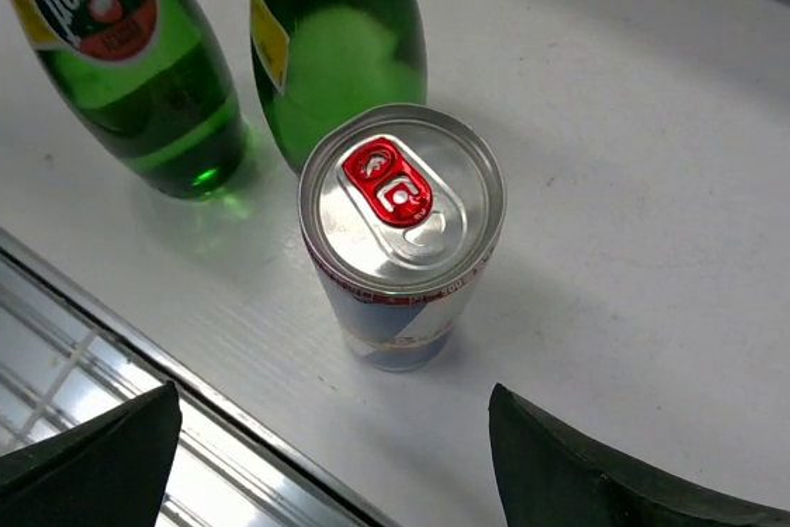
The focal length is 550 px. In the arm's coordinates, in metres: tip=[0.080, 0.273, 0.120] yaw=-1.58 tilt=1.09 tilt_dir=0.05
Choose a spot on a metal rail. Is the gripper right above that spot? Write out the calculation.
Metal rail: at (214, 478)
Going straight down, the gripper lands at: (369, 424)
Gap right in the picture ~ -0.073 m
Gap up in the picture ~ -0.025 m
Picture right, in the arm's axes = (cos(yaw), sin(yaw)) = (cos(-1.58), sin(-1.58)) = (-0.009, -1.000)
Picture up, in the arm's axes = (-sin(yaw), cos(yaw)) = (1.000, -0.009)
Move = gap right * picture right + gap up * picture up = -0.073 * (-0.009, -1.000) + (-0.025) * (1.000, -0.009) = (-0.024, 0.073) m
Target = tip + move = (0.080, 0.273) + (-0.024, 0.073) = (0.056, 0.346) m
Distance to move = sqrt((-0.024)**2 + 0.073**2) = 0.077 m
Lined up (within 0.02 m)? 0.077 >= 0.02, so no
